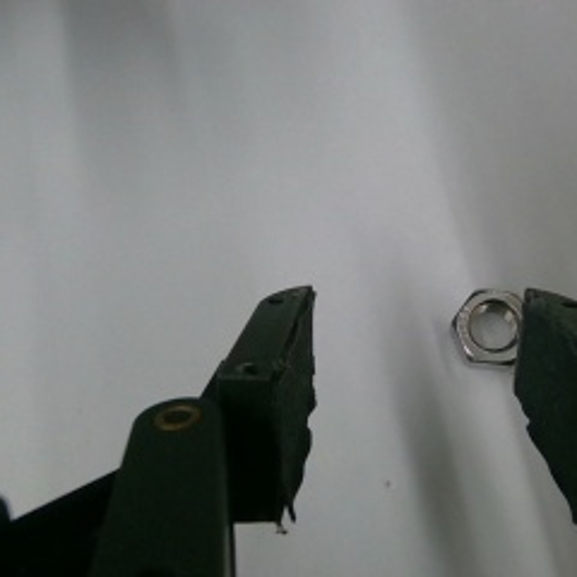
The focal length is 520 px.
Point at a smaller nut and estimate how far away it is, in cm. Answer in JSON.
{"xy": [486, 318], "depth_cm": 15.7}
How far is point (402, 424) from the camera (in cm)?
15.3
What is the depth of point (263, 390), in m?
0.071
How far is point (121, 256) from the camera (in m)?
0.175
